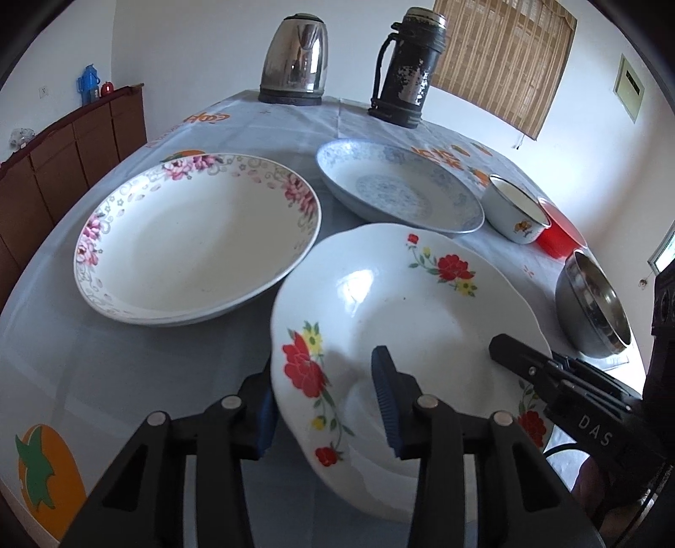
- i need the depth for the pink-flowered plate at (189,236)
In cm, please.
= 16.6
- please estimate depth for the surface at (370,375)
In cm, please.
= 12.8
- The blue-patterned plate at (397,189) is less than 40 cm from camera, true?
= yep
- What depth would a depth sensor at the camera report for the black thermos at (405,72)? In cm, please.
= 41.0
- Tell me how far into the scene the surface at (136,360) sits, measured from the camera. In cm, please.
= 10.8
